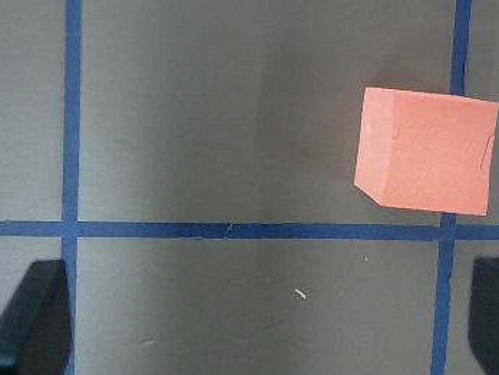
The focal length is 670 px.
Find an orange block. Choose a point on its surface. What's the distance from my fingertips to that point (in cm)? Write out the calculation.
Where the fingertips would meet: pixel (268, 275), depth ≈ 15.9 cm
Orange block: pixel (426, 144), depth ≈ 38.7 cm
Forward = object depth - fingertip depth = 38.7 - 15.9 = 22.8 cm
Right of the fingertips ≈ 10.8 cm
Down from the fingertips ≈ -2.0 cm
Total distance = √(forward² + right² + down²) = √(22.8² + 10.8² + (-2.0)²) = 25.3 cm
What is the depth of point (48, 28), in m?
0.433
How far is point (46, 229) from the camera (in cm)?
44.1
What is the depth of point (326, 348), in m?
0.456
